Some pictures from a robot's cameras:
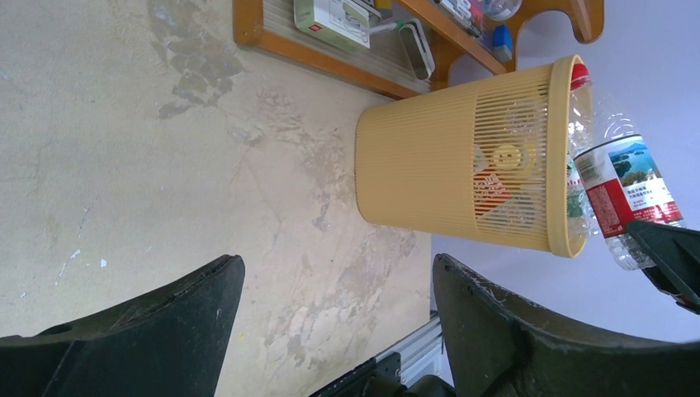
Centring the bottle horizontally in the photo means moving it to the left.
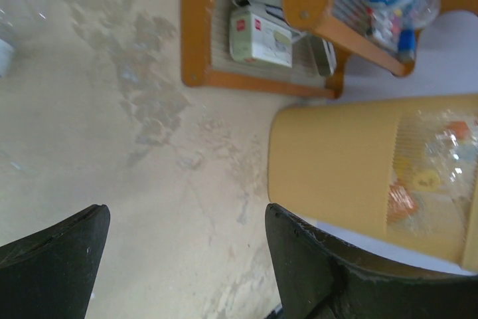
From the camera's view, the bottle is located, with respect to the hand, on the left.
